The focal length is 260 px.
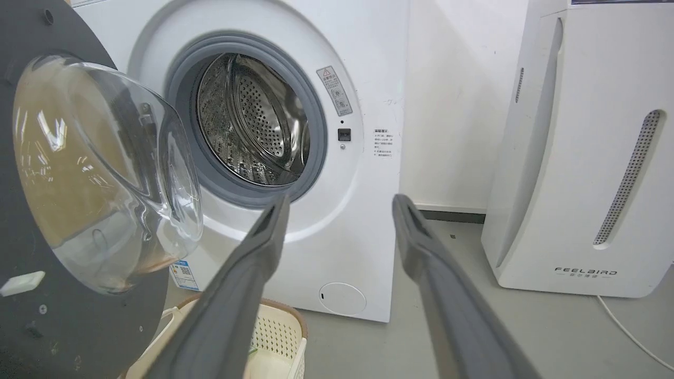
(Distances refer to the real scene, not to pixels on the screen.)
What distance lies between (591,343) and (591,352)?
2.5cm

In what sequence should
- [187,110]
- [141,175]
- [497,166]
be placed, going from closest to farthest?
[141,175], [187,110], [497,166]

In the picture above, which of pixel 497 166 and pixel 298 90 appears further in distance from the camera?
pixel 497 166

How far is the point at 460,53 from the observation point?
2.532ft

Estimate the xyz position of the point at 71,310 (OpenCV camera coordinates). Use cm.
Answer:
(-22.4, 10.5, 20.6)

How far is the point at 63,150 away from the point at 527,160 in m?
0.753

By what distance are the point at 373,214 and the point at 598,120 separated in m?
0.457

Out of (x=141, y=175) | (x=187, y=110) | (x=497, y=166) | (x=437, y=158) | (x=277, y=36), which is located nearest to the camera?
(x=141, y=175)

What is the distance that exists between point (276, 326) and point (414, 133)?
0.716 meters

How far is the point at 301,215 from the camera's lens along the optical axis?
0.544 m

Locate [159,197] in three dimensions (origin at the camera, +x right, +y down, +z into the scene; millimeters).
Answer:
(-204, 13, 294)

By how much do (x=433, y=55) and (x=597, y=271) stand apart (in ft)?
2.383

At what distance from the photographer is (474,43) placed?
0.753 m

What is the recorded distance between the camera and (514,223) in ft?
2.119

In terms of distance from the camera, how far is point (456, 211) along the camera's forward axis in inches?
38.58

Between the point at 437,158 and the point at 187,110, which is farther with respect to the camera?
the point at 437,158

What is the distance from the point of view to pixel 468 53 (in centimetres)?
76.7

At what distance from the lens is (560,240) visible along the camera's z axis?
591 millimetres

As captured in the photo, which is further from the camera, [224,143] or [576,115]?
[224,143]

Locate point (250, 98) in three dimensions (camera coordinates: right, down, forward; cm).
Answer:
(-28.1, -28.8, 84.3)

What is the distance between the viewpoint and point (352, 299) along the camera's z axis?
597 millimetres

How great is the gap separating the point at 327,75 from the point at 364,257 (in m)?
0.355

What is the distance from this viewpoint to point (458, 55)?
775mm
